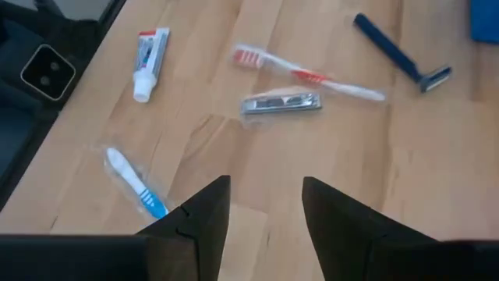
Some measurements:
How wide is the toothpaste tube @ (153, 38), for grasping purposes (metres)? Format: JSON
Answer: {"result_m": 0.03}
Tell me the distance from the viewpoint to the toothpaste tube @ (153, 38). Give it in metres. Format: JSON
Answer: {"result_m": 0.28}
What is the distance between the camera and the blue-white toothbrush @ (153, 204) (metres)? Format: JSON
Answer: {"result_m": 0.22}
